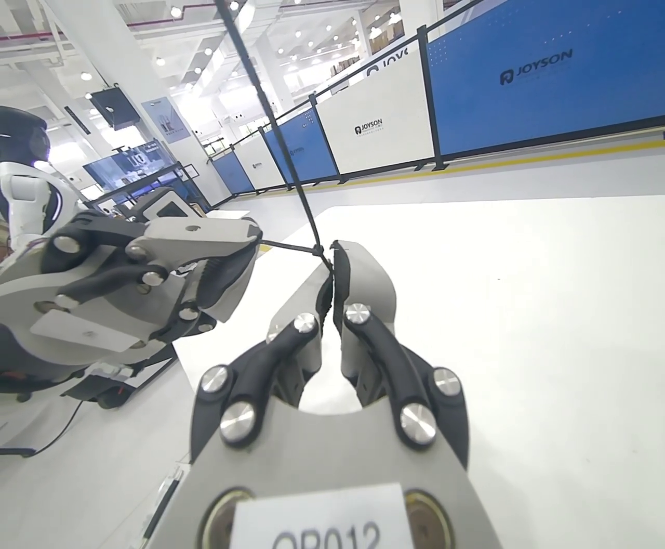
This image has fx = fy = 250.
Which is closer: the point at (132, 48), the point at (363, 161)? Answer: The point at (363, 161)
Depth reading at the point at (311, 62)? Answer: About 5.21 m
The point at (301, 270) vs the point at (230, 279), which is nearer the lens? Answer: The point at (230, 279)
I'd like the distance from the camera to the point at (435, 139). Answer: About 2.26 m
